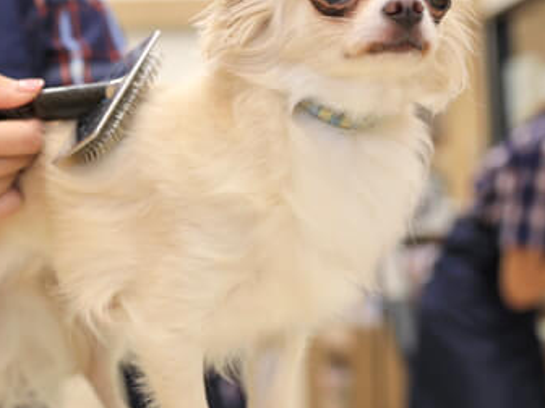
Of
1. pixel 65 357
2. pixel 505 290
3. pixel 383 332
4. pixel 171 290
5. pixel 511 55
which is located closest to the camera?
pixel 171 290

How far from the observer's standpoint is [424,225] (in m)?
3.80

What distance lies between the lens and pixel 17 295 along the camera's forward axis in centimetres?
107

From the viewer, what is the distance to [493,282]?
2512 mm

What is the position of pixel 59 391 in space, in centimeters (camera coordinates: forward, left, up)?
(117, 29, -25)

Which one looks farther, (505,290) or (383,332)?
(383,332)

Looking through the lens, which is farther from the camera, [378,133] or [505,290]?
[505,290]

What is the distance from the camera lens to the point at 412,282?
3344 millimetres

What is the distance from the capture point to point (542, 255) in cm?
228

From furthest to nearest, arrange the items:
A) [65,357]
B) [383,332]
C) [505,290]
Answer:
[383,332] → [505,290] → [65,357]

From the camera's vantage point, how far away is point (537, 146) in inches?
89.4

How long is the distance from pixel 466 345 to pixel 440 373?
126 mm

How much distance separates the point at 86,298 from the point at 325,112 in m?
0.30

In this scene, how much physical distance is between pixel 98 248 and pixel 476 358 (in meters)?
1.81

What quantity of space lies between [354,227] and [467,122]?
3.36 m

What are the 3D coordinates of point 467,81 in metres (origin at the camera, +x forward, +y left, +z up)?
(0.87, -0.19, 0.12)

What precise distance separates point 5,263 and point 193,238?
1.12 feet

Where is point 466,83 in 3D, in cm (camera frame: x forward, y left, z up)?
(86, -19, 12)

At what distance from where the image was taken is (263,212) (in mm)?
767

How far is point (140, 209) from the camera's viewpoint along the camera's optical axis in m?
0.83

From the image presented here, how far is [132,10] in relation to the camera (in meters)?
3.59

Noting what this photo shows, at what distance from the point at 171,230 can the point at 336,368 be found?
10.3ft

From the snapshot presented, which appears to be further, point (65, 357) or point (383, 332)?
point (383, 332)
